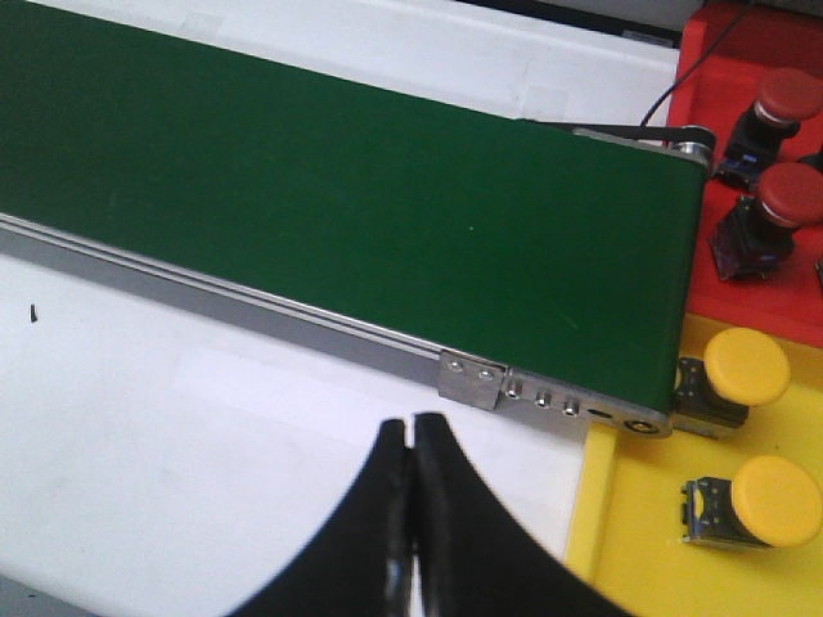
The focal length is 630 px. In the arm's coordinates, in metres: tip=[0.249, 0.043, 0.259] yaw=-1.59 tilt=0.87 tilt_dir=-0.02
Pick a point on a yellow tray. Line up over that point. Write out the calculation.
Yellow tray: at (643, 540)
Spot straight below the gripper: (423, 586)
Error right in the picture ≈ 0.116 m
Error up in the picture ≈ 0.020 m
Picture right, in the arm's axes = (cos(yaw), sin(yaw)) = (cos(-1.59), sin(-1.59)) = (-0.019, -1.000)
Picture up, in the arm's axes = (-sin(yaw), cos(yaw)) = (1.000, -0.019)
Move = error right × picture right + error up × picture up = 0.116 × (-0.019, -1.000) + 0.020 × (1.000, -0.019) = (0.018, -0.116) m
New position = tip + move = (0.249, 0.043) + (0.018, -0.116) = (0.267, -0.073) m
Distance to move = √(0.018² + (-0.116)²) = 0.117 m
Lined up already (within 0.02 m)? 0.117 ≥ 0.02, so no
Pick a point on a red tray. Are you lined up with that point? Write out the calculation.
Red tray: at (759, 291)
Spot straight below the gripper: (423, 586)
Error right in the picture ≈ 0.212 m
Error up in the picture ≈ 0.163 m
Picture right, in the arm's axes = (cos(yaw), sin(yaw)) = (cos(-1.59), sin(-1.59)) = (-0.019, -1.000)
Picture up, in the arm's axes = (-sin(yaw), cos(yaw)) = (1.000, -0.019)
Move = error right × picture right + error up × picture up = 0.212 × (-0.019, -1.000) + 0.163 × (1.000, -0.019) = (0.159, -0.215) m
New position = tip + move = (0.249, 0.043) + (0.159, -0.215) = (0.408, -0.172) m
Distance to move = √(0.159² + (-0.215)²) = 0.267 m
Lined up (within 0.02 m)? 0.267 ≥ 0.02, so no
